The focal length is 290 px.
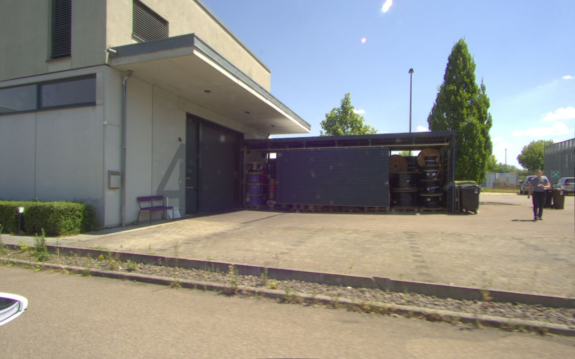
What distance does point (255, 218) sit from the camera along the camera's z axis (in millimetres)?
12095

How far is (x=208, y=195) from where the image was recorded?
1435 cm

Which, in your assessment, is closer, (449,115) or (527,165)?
(449,115)

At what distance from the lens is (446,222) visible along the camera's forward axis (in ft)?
34.0

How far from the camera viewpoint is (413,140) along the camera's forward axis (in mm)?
13412

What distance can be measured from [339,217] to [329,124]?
12143mm

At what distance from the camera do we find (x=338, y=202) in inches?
573

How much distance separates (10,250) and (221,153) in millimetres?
9949

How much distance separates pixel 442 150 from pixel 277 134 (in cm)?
1009

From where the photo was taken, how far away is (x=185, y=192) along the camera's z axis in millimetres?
12101

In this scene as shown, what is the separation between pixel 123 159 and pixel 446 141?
1426 cm

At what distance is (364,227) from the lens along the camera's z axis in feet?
30.6

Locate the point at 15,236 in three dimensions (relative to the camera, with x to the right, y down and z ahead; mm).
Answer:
(-7008, 1277, 7562)

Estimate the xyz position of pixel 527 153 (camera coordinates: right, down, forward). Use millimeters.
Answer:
(58491, -7326, 71857)

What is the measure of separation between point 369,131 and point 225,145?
37.5 feet

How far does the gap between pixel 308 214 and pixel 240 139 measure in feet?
20.6

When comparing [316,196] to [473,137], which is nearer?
[316,196]

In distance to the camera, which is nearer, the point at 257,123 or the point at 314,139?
the point at 314,139

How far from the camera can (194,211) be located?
13.3m

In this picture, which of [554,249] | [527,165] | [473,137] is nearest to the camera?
[554,249]

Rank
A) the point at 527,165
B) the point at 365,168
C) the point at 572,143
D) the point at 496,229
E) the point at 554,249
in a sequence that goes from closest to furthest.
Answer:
the point at 554,249 → the point at 496,229 → the point at 365,168 → the point at 572,143 → the point at 527,165

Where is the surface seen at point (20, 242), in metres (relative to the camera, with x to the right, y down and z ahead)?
(-6.07, 1.25, 6.67)

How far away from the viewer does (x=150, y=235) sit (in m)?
7.78
